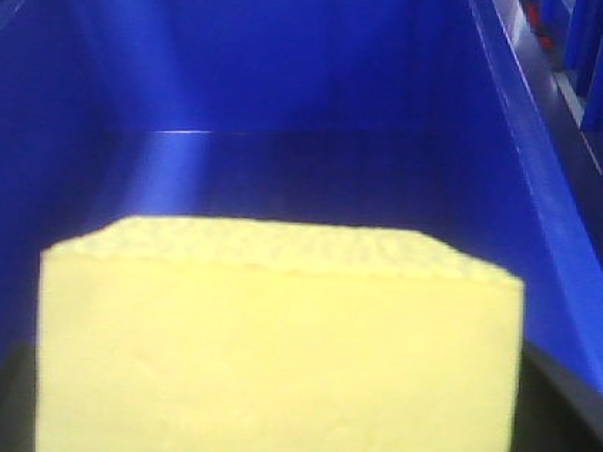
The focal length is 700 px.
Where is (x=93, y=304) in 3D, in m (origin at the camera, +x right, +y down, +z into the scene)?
(-0.023, 0.009, 0.079)

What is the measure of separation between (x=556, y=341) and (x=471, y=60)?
238 mm

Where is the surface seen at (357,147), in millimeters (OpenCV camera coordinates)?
(49, -69, 620)

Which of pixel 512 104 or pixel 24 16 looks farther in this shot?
pixel 24 16

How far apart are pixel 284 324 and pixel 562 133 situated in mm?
577

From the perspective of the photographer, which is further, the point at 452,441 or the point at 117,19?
the point at 117,19

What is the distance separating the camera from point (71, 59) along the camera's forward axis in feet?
1.894

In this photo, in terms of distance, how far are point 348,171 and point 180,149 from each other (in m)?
0.158

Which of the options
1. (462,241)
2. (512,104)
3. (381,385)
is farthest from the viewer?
(462,241)

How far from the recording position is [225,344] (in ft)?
0.260

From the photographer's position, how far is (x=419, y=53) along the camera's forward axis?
588 mm

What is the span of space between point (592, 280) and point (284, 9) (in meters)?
0.378

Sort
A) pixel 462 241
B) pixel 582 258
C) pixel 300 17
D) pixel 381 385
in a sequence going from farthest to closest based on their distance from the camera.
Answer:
pixel 300 17, pixel 462 241, pixel 582 258, pixel 381 385

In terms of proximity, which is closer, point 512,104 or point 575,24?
point 512,104

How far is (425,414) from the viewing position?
81mm

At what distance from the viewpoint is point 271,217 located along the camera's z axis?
0.555 meters

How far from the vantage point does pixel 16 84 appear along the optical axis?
1.589ft

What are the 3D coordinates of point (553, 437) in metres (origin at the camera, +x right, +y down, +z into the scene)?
(0.031, 0.026, 0.090)

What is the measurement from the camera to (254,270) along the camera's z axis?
7.8 centimetres

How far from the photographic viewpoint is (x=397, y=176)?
1.921ft

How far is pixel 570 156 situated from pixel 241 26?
289 millimetres

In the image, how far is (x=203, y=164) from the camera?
61.4 centimetres

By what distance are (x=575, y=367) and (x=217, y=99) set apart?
441 millimetres
